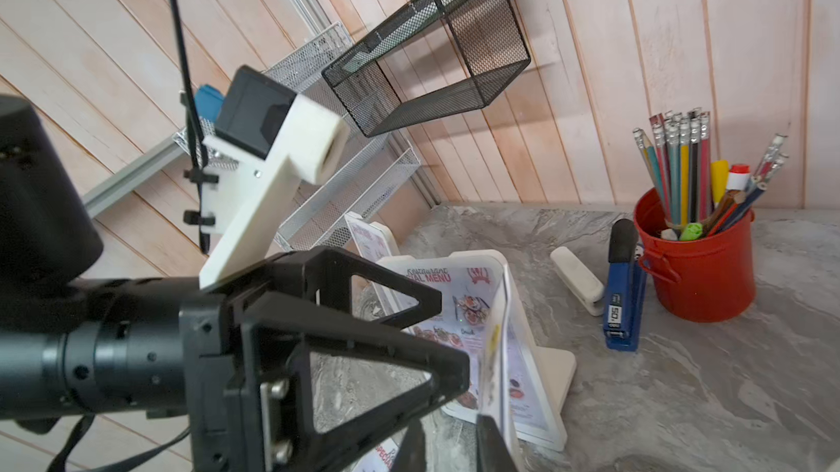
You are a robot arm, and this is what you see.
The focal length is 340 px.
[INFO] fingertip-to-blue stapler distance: 37 cm
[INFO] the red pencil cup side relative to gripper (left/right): right
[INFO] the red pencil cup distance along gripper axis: 22 cm
